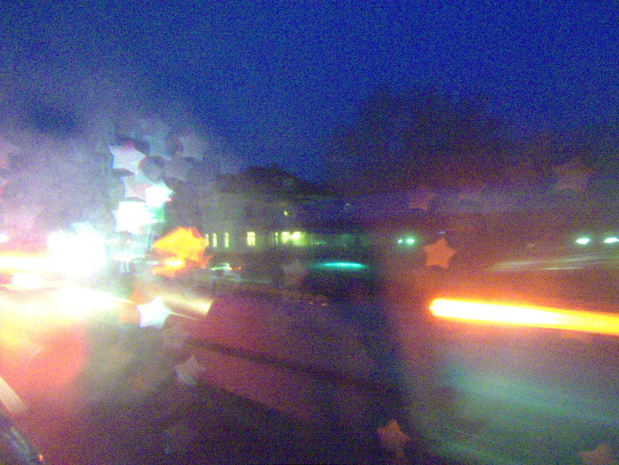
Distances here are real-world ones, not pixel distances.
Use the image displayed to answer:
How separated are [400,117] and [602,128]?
0.90 metres

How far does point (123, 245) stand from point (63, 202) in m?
66.5

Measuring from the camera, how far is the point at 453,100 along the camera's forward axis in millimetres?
2034

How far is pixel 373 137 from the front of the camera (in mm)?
2261

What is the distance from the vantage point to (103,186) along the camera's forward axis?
30.6 meters

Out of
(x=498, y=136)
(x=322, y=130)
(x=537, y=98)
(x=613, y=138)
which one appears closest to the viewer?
(x=613, y=138)

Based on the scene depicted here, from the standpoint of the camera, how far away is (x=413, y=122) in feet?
6.85

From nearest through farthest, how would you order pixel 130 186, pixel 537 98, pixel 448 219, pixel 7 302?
pixel 537 98
pixel 448 219
pixel 7 302
pixel 130 186

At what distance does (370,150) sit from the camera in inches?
99.0

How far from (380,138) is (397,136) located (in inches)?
6.4

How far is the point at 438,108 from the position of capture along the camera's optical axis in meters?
2.00

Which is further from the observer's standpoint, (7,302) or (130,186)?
(130,186)

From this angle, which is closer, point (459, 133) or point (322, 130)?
point (459, 133)

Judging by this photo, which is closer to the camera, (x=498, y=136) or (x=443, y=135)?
(x=498, y=136)

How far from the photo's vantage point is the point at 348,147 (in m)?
2.51

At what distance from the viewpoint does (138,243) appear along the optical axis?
2882 inches

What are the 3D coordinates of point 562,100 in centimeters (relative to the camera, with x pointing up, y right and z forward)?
(58, 115, 175)

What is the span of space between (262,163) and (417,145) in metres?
0.96

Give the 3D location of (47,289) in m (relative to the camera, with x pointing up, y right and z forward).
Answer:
(-1.28, -6.07, 8.92)

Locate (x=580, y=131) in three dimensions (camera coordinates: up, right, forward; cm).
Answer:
(45, 123, 175)

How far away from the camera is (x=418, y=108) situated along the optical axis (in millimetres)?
2104

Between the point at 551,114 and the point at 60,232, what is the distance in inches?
402

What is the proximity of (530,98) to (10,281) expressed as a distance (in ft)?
33.5
